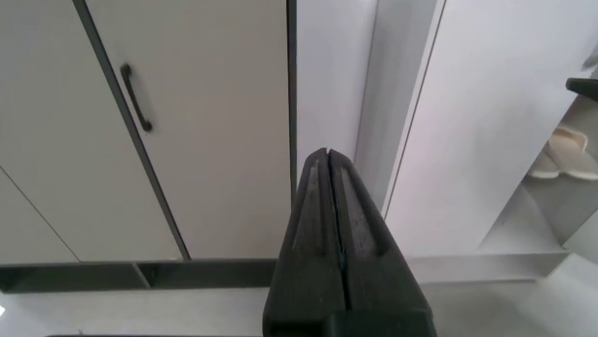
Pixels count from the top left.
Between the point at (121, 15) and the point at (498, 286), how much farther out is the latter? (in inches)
15.1
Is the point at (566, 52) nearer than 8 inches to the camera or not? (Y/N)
N.
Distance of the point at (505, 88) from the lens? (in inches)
16.5
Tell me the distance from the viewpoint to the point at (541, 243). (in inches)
26.9
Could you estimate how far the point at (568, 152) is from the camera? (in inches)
23.9
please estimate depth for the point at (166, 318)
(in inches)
27.2
